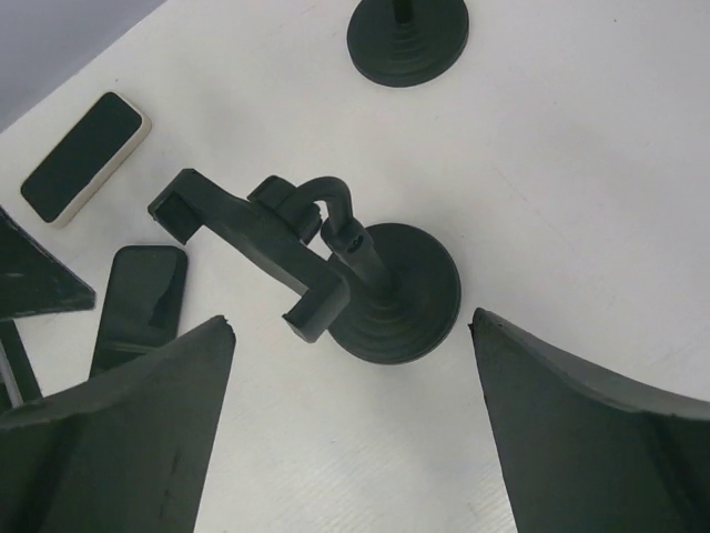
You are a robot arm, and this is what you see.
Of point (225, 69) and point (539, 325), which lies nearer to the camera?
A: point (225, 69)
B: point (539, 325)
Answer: B
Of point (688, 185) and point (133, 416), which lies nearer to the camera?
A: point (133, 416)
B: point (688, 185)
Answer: A
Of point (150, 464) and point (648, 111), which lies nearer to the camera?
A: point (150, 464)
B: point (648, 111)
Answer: A
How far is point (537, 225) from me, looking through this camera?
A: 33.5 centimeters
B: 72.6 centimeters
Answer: A
